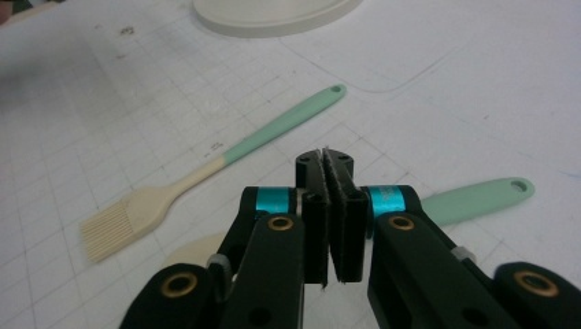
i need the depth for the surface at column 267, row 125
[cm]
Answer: 21.1 cm.
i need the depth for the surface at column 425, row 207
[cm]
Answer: 16.0 cm.
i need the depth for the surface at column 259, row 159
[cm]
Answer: 20.3 cm.
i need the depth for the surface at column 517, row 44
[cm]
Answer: 23.7 cm.
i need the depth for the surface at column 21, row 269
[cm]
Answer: 17.9 cm.
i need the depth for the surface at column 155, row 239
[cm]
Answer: 17.8 cm.
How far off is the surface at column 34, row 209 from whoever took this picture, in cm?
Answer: 20.6 cm.
